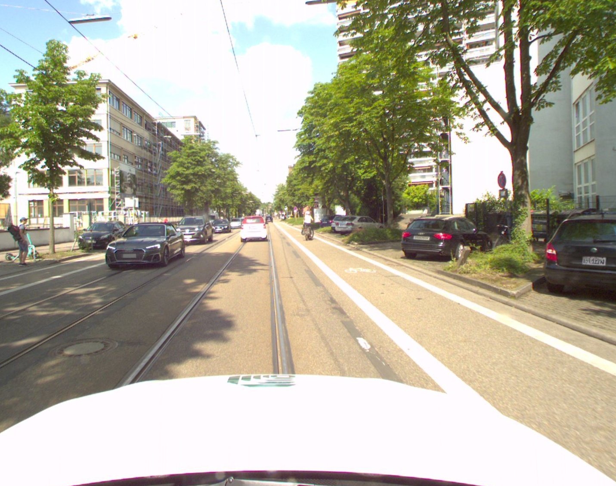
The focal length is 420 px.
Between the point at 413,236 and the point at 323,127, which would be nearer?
the point at 413,236

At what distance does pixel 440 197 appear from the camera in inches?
1286

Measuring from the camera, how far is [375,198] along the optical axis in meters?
45.8

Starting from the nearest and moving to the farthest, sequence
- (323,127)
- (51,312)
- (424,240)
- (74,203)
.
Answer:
(51,312) → (424,240) → (323,127) → (74,203)

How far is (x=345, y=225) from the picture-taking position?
30.6m

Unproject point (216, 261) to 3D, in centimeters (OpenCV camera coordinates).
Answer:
(-317, 63, 1391)

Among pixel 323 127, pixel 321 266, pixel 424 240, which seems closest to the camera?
pixel 321 266

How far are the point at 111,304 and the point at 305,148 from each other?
33345 mm

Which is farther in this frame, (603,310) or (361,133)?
(361,133)

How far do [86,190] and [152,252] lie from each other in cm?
5086

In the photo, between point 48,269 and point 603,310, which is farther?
point 48,269

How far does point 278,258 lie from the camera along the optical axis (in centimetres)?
1464

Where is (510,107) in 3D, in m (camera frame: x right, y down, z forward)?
(5.81, -3.95, 12.85)

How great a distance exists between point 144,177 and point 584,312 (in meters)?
75.1

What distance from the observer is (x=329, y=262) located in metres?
13.7

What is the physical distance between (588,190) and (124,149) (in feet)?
193

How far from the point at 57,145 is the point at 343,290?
14.7 m

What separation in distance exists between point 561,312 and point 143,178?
246 feet

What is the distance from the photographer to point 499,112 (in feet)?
41.7

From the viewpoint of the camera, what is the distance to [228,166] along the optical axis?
60.1 metres

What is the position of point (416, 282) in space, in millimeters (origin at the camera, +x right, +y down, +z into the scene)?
(2331, 856, 9723)

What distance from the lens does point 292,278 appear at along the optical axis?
10.2m

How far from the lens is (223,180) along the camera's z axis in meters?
58.4
